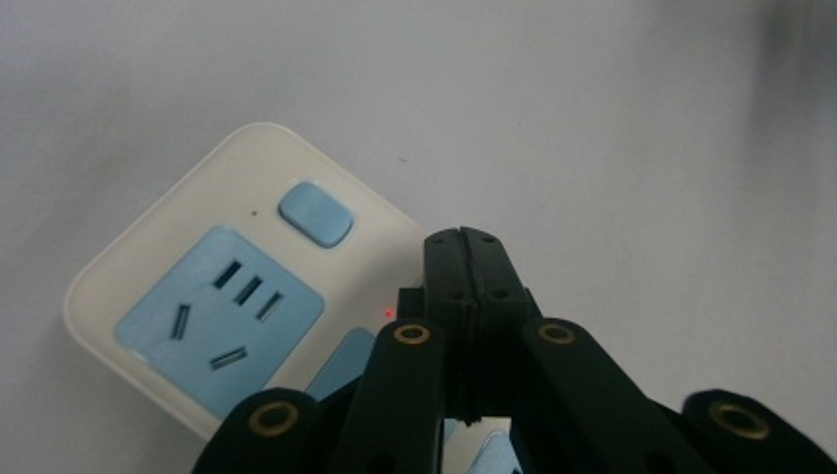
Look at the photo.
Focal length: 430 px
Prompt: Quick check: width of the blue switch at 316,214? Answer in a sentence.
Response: Width-wise, the blue switch at 316,214 comes in at 0.012 meters.

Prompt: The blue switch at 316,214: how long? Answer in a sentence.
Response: Measured end to end, the blue switch at 316,214 is approximately 0.019 meters.

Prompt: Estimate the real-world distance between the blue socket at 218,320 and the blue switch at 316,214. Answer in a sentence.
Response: distance from the blue socket at 218,320 to the blue switch at 316,214 is roughly 0.035 meters

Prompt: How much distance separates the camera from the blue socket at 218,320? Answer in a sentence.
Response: The blue socket at 218,320 lies at roughly 0.100 meters from the camera.

